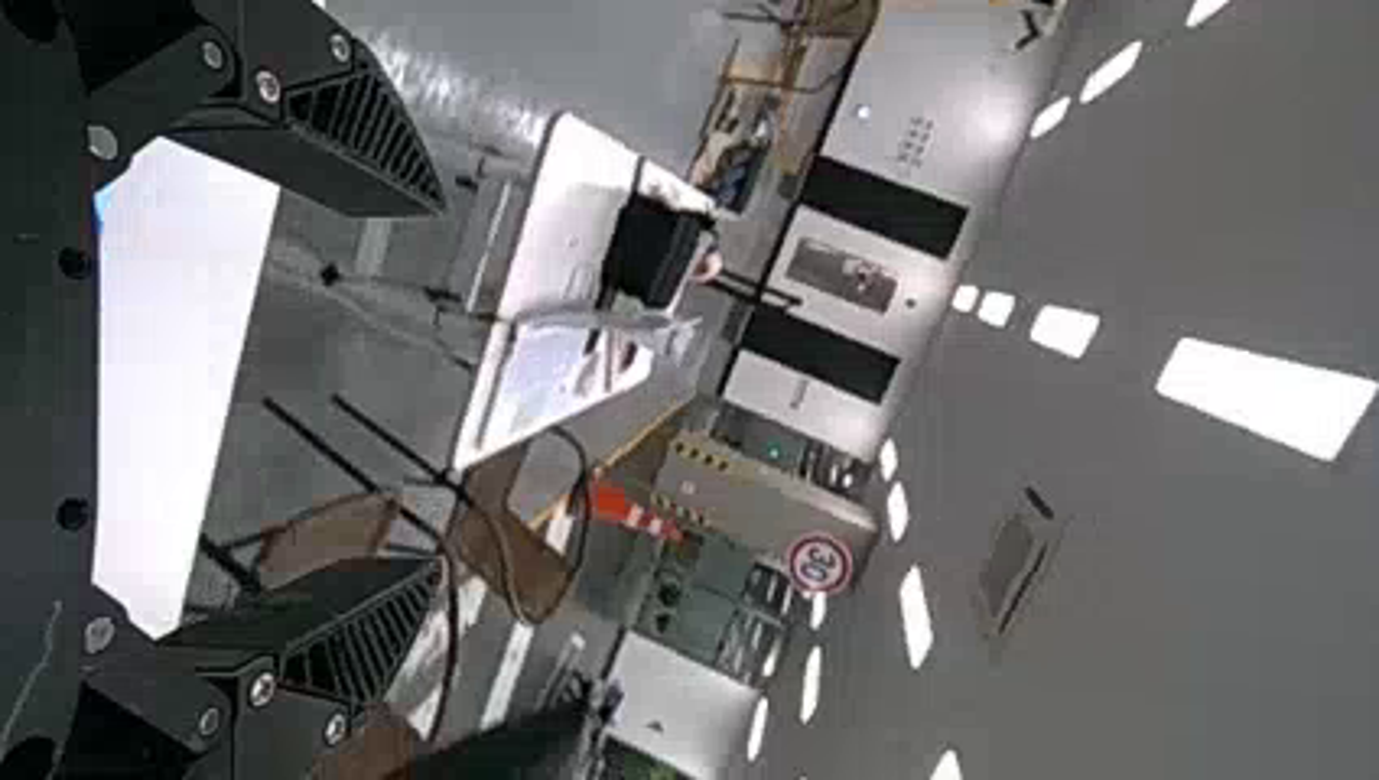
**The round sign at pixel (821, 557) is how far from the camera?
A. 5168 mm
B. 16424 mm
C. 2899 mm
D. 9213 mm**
A.

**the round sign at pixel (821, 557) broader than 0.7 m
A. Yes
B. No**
B.

